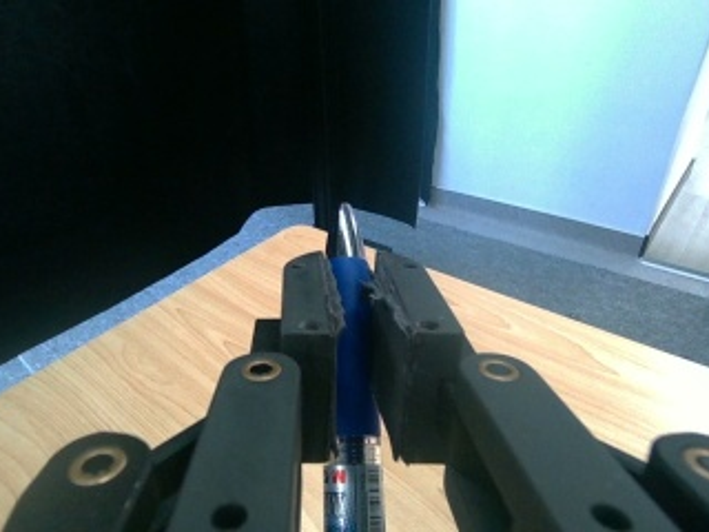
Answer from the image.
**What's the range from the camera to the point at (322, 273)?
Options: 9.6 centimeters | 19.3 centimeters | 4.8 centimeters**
9.6 centimeters

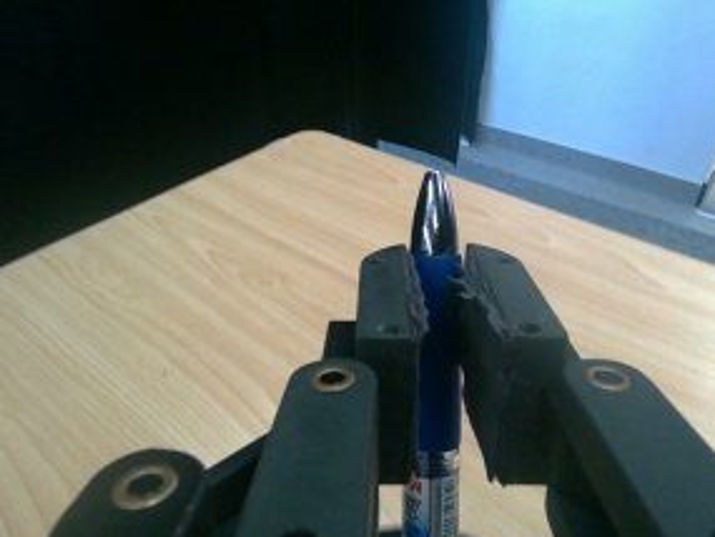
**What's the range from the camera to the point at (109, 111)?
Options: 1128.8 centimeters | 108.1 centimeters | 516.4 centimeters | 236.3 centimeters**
108.1 centimeters

